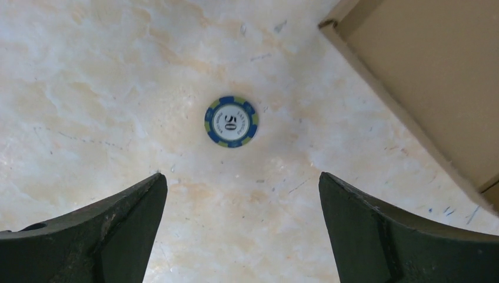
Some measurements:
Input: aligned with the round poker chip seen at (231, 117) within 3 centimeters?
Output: Yep
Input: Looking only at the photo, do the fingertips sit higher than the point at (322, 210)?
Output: Yep.
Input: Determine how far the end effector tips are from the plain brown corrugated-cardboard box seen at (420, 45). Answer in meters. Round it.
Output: 0.16 meters in a straight line.
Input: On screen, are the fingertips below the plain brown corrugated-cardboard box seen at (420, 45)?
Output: Yep.
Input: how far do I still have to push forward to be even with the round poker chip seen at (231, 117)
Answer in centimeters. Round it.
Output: 6 centimeters more.
